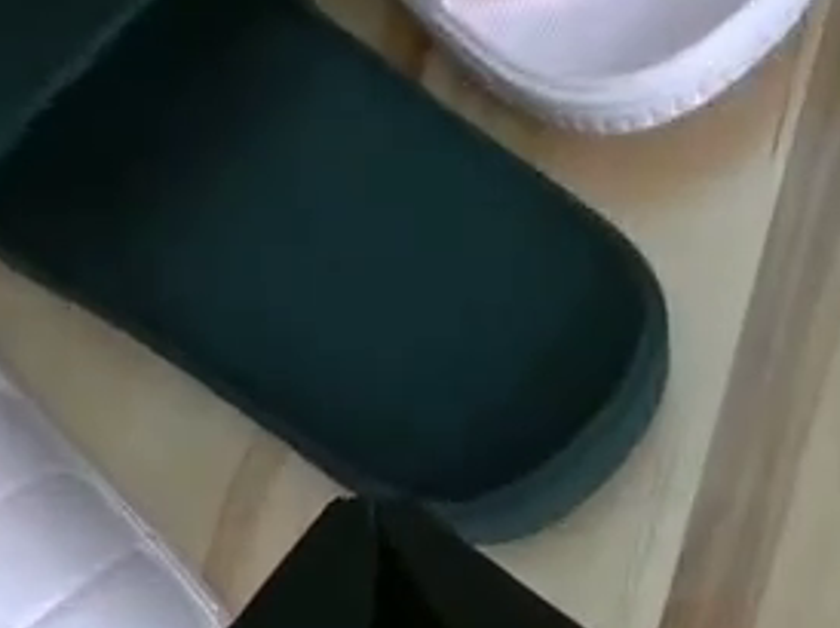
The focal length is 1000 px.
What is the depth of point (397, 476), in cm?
19.9
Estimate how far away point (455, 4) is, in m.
0.225
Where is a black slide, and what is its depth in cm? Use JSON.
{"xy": [194, 157], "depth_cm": 23.6}
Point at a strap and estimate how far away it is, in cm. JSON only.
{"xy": [4, 13], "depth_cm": 23.2}
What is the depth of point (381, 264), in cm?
21.4
